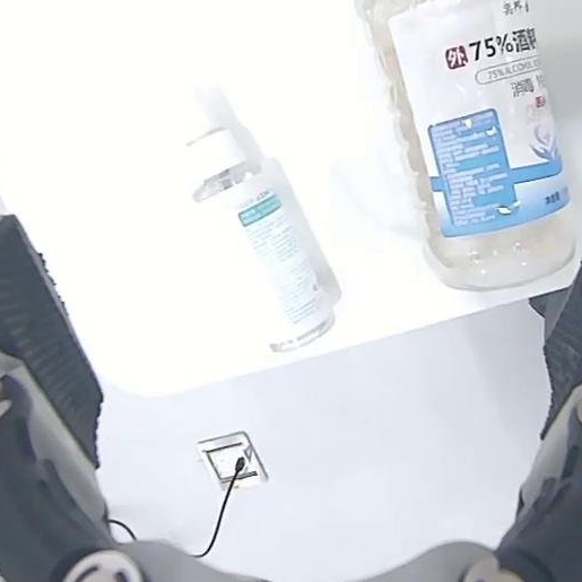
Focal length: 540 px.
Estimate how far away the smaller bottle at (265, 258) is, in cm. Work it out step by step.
True span ~ 12.0 cm
Edge pixels: (200, 127), (308, 343)
Span in pixels = sqrt((308 - 200)**2 + (343 - 127)**2) = 241 px
Depth = focal length * true span / span in pixels = 540 * 12.0 / 241 = 26.9 cm
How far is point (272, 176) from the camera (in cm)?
28.1
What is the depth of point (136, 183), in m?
0.307
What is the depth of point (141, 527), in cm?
117.7
